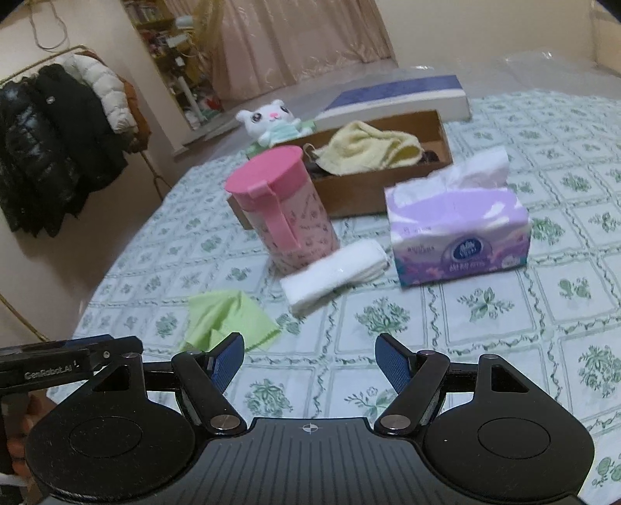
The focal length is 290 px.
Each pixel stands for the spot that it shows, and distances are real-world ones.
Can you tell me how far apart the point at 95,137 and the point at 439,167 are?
3.956 feet

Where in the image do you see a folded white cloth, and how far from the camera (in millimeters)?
[333,274], 301 millimeters

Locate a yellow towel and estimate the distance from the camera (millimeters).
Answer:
(369, 149), 432 millimeters

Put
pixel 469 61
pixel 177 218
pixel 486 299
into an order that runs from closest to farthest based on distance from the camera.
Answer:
pixel 486 299 → pixel 177 218 → pixel 469 61

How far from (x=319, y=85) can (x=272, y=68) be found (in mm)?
675

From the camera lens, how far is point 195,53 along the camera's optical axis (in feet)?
4.740

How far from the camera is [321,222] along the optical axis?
0.327 m

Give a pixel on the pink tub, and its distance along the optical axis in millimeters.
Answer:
(283, 217), 279 millimeters

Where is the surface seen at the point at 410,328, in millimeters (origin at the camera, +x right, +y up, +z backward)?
(89, -54, -244)

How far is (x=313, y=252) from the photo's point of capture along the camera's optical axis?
33.1 centimetres

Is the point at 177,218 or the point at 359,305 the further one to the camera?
the point at 177,218

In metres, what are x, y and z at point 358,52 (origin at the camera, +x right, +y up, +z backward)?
(0.342, 1.525, -1.615)

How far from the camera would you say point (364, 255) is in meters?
0.307

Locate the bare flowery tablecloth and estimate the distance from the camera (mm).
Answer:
[504,342], 193 mm

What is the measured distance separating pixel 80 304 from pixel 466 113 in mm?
1664

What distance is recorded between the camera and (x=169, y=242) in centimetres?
56.8

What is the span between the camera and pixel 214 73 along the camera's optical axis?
1866 mm

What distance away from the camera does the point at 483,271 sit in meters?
0.243

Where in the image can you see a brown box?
(360,190)

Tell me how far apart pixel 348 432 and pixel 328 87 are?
1468 mm

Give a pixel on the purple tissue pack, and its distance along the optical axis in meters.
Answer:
[458,232], 0.222 meters

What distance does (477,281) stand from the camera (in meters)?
0.244

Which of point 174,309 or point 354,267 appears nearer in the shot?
point 354,267
